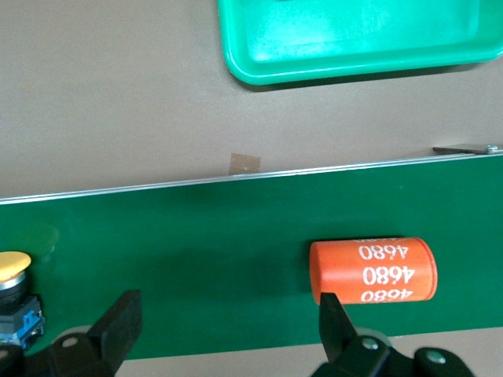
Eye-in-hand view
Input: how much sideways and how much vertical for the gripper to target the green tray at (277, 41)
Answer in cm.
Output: 3 centimetres right, 18 centimetres up
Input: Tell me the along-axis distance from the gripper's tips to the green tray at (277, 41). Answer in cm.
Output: approx. 13 centimetres
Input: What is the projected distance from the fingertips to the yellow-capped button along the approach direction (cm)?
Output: approx. 7 centimetres
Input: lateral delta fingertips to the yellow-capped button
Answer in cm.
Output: 17 centimetres left
